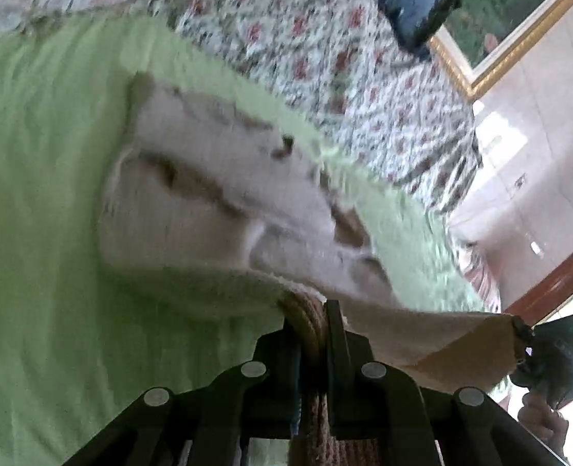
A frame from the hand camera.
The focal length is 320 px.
Prompt: Determine whether pixel (275, 80) is positioned at a distance of less than 1 m from the camera.
A) No
B) Yes
Response: B

Prompt: Depth estimate for pixel (380, 28), please.
A) 1.47 m
B) 0.67 m
Response: B

Prompt: I'd like to know the distance between pixel (344, 264) and pixel (344, 218).
A) 0.19 m
B) 0.13 m
C) 0.09 m
Response: B

Prompt: Estimate the camera's range to pixel (303, 460).
A) 0.04 m
B) 0.18 m
C) 0.09 m
Response: C

